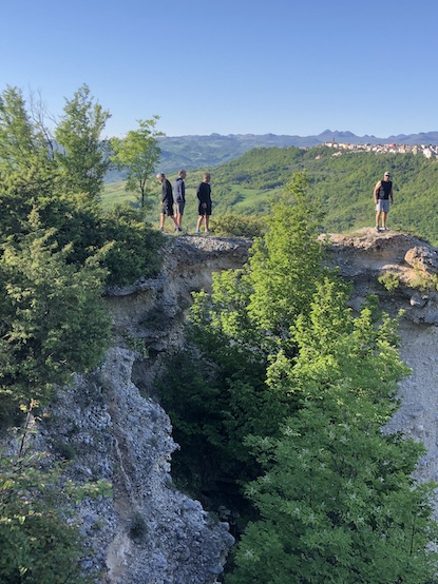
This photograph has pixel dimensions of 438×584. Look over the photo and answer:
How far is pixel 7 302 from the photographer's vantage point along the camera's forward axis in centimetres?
856

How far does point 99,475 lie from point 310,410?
170 inches

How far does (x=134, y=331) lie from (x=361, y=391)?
7.36 m

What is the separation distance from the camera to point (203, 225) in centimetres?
1897

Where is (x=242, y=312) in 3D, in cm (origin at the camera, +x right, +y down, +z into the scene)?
(71, 60, 1406)

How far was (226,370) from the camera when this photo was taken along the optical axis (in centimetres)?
1389

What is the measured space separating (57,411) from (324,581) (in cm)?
558

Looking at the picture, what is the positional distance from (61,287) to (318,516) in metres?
6.03

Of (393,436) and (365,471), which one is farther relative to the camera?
(393,436)

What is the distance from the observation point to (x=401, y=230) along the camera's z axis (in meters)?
18.0

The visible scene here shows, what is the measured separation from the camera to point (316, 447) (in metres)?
9.12

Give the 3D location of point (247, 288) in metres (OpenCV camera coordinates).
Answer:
(0.90, -0.13, 14.61)

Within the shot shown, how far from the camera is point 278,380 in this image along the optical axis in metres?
12.4

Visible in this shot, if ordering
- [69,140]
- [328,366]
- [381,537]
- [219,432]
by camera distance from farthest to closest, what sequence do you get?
[69,140] → [219,432] → [328,366] → [381,537]

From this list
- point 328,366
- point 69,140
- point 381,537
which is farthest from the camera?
point 69,140

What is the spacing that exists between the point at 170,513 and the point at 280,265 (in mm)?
7057

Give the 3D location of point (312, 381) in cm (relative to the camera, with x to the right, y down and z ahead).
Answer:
(216, 202, 1079)

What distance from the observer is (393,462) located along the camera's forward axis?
1004cm

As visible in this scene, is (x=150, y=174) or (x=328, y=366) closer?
(x=328, y=366)

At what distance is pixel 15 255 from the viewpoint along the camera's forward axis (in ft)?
31.3

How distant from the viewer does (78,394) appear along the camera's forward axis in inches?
392

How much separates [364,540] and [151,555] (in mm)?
3750

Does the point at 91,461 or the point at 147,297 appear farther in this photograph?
the point at 147,297
